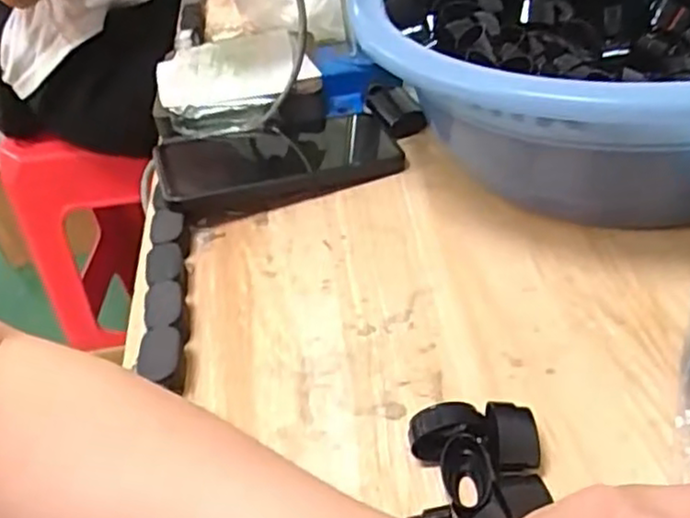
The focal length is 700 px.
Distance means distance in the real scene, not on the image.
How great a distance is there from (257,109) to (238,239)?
12.2 centimetres

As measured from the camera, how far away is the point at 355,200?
1.546 feet

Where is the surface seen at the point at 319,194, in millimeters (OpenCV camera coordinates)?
(-16, -44, 482)

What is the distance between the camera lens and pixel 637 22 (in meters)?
0.509

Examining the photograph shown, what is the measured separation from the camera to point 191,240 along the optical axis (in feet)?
1.501

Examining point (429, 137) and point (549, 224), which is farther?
point (429, 137)

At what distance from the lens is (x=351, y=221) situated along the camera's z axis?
452mm

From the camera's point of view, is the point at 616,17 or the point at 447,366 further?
the point at 616,17

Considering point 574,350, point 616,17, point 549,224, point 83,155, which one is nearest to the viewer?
point 574,350

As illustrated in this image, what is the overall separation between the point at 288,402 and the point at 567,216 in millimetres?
203

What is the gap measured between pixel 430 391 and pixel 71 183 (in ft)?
2.699

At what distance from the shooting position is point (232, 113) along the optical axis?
1.729 feet

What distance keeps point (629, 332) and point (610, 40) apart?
0.259 meters

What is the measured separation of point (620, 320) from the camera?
13.75 inches

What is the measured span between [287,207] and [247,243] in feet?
0.142

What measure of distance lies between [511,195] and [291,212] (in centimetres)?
14.5

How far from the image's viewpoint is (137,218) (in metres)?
1.326

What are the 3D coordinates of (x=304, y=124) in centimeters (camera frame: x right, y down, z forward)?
(-3.0, -10.3, 54.7)

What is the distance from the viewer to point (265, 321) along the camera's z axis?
1.281ft

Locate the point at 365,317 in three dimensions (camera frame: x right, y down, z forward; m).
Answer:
(0.012, 0.032, 0.380)

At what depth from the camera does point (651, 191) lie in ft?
1.251

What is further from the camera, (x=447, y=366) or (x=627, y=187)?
(x=627, y=187)

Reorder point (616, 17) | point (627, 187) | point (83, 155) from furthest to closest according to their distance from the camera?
point (83, 155)
point (616, 17)
point (627, 187)
